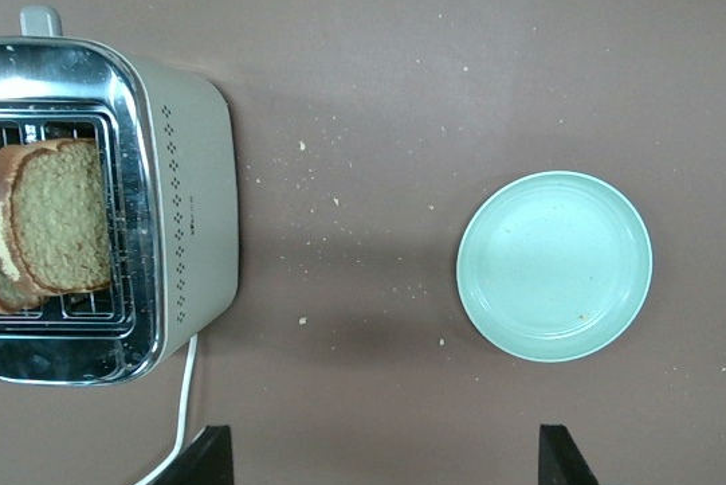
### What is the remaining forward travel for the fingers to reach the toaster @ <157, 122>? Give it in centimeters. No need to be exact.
~21 centimeters

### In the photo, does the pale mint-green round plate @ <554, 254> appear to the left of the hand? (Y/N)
N

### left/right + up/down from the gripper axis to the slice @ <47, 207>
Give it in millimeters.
232 millimeters left, 68 millimeters up

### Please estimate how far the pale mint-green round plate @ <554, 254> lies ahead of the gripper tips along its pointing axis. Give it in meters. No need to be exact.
~0.38 meters

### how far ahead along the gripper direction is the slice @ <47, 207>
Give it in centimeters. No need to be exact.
~18 centimeters

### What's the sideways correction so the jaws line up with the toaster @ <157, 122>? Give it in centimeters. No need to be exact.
18 centimeters left

